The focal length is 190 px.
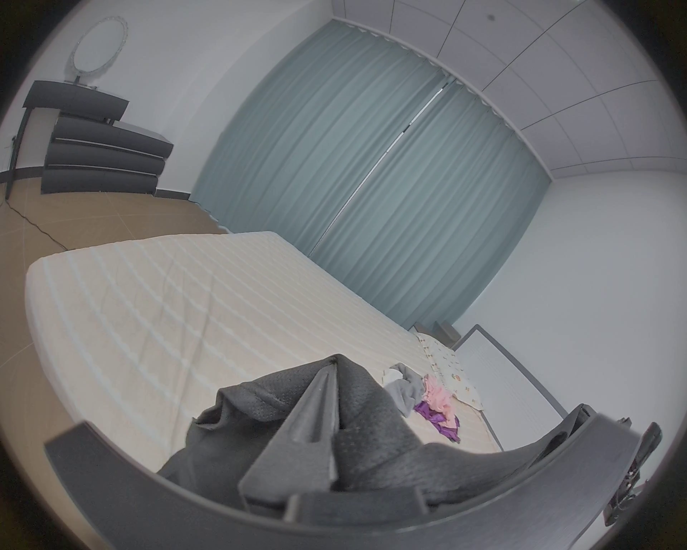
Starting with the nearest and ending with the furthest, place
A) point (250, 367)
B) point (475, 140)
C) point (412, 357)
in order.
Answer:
point (250, 367) < point (412, 357) < point (475, 140)

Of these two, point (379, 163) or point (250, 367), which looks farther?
point (379, 163)

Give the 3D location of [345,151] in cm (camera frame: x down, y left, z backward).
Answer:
(-113.0, -2.2, -151.4)

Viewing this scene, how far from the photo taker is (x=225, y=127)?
1.472 meters

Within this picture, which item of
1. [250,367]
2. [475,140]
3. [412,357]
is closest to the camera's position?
[250,367]

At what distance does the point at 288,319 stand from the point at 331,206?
1273 mm

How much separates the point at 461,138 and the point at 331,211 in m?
1.512

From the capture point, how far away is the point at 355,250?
1.734m

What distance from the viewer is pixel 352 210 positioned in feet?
5.394

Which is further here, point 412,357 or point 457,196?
point 457,196

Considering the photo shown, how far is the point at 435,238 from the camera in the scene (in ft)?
5.399

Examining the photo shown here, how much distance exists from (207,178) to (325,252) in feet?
5.273

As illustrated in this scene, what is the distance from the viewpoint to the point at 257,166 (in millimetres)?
1592

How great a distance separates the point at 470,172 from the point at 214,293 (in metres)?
2.179

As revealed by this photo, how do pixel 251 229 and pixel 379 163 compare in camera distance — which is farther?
pixel 251 229

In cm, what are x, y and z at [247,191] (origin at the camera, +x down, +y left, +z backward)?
(-85.1, 97.4, -166.1)

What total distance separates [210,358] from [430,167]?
1992 millimetres

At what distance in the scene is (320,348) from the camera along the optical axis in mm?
639

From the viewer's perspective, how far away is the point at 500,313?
1.356 m

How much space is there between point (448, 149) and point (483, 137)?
487 millimetres

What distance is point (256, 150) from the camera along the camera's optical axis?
5.089ft

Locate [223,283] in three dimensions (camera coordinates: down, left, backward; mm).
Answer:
(28, 411, -571)

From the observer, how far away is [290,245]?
1423mm
